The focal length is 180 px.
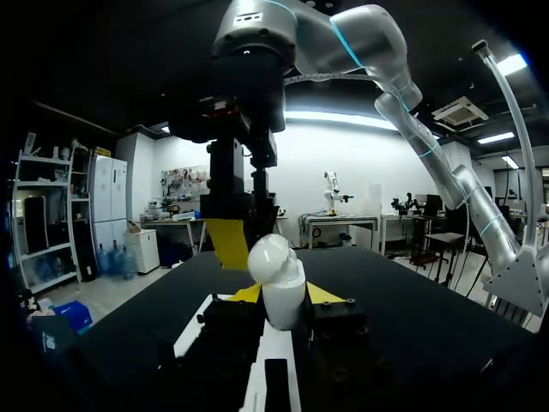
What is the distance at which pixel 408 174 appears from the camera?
3.166 meters

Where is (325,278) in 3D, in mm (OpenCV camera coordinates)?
(97, 157, 431)

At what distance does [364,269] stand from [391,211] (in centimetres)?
315.1

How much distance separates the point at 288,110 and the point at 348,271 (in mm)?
2818

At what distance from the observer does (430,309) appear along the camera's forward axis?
21.8 centimetres

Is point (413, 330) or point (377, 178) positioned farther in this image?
point (377, 178)

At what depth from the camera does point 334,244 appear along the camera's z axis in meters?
3.126

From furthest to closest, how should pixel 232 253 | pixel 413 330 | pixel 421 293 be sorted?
pixel 421 293 → pixel 413 330 → pixel 232 253

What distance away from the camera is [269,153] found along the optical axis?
0.170 metres

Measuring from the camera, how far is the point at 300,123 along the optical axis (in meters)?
3.120

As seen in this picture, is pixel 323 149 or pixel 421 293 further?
pixel 323 149

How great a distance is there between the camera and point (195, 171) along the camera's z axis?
9.965 feet

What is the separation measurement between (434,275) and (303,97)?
3.493m

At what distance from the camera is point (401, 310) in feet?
0.799

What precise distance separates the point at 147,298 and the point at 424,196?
437.4cm

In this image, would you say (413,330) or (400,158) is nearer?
(413,330)

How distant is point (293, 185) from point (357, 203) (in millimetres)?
1205

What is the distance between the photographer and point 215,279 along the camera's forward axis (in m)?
0.422

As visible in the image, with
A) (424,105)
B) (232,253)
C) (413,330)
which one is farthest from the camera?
(424,105)

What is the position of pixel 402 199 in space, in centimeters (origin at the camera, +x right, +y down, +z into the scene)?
(218.9, -31.4, 292.3)

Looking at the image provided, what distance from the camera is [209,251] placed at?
685 mm

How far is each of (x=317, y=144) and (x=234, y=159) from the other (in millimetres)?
3347

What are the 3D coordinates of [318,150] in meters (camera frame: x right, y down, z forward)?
(0.574, -1.195, 3.122)
